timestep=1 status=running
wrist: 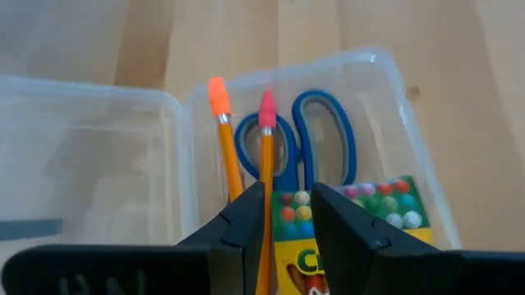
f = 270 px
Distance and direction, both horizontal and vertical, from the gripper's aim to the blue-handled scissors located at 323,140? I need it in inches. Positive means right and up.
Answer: 1.2, 0.0
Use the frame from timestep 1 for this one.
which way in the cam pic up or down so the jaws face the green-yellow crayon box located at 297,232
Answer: down
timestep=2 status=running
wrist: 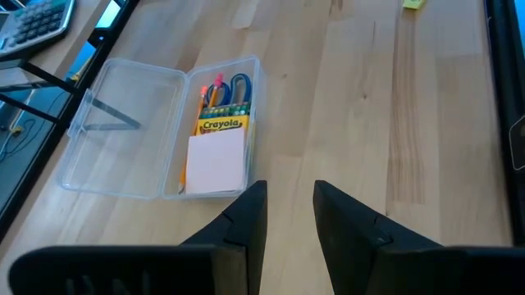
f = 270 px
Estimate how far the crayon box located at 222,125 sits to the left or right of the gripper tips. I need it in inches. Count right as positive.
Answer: -2.6
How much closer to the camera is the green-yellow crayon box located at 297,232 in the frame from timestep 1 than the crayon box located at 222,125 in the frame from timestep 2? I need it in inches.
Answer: 8.6
